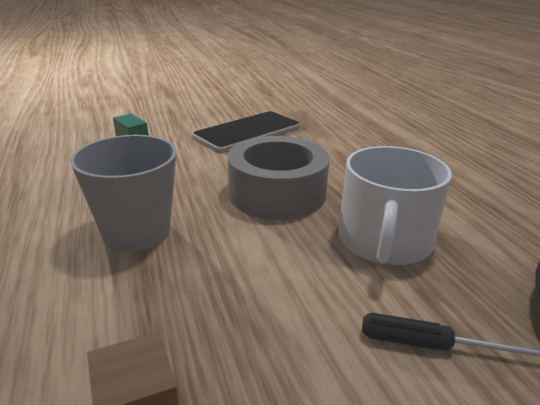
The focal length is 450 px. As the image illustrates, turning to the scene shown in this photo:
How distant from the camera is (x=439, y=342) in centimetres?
31.3

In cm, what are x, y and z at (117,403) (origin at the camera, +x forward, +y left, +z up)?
(23.1, 7.9, -10.4)

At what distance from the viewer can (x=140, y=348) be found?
0.861ft

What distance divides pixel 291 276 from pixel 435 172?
0.552 feet

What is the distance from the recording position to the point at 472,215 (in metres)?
0.481

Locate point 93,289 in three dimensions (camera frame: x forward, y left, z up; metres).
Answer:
(0.367, 0.146, -0.072)

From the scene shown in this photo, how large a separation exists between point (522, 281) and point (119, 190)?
35.0 cm

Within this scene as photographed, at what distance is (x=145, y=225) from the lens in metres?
0.398

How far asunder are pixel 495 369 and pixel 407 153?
0.684ft

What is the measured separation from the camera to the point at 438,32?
1428 mm

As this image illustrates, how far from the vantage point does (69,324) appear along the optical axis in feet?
1.095

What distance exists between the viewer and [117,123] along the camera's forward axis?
0.614 m

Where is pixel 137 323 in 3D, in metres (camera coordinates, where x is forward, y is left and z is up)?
(0.336, 0.100, -0.091)

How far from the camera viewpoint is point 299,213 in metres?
0.467

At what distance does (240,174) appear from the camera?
457mm

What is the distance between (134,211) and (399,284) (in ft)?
0.768

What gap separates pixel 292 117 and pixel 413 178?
324mm
